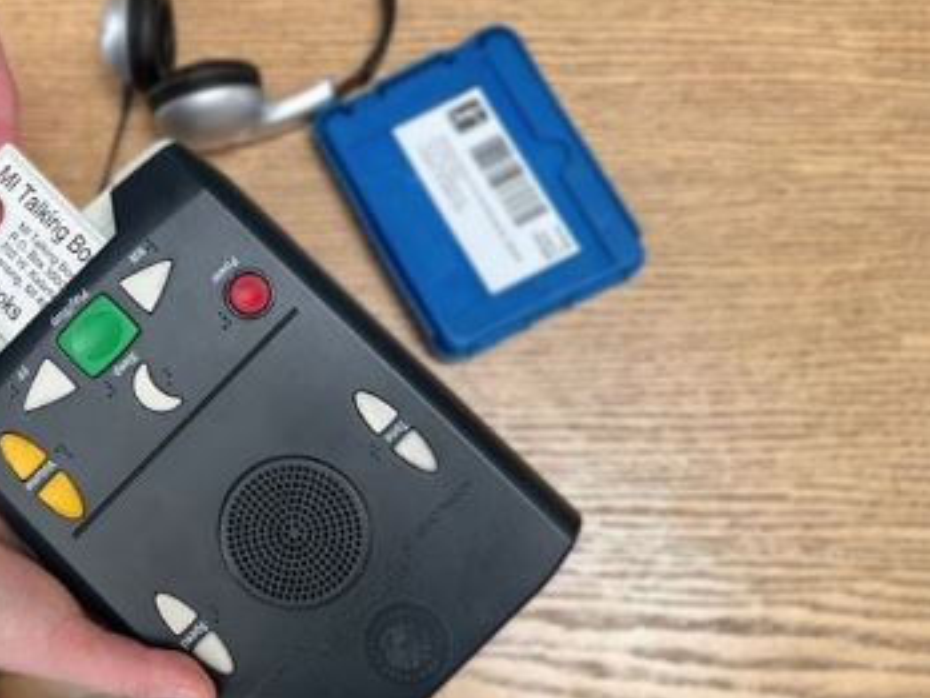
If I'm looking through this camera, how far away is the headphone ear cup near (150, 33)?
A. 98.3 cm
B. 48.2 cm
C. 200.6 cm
A.
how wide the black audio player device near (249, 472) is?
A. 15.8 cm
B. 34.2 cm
A.
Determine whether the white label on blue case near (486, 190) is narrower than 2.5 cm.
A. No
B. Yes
A.
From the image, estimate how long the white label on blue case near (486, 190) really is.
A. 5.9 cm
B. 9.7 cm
B.
